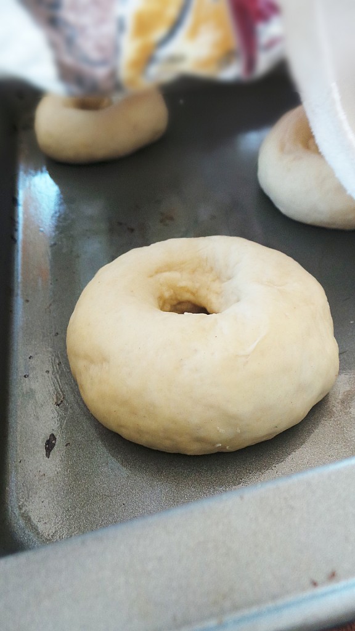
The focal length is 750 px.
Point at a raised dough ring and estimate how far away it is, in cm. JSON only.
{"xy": [201, 344], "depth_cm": 26.8}
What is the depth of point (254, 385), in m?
0.27
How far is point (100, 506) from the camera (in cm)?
27.2
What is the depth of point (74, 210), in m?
0.39
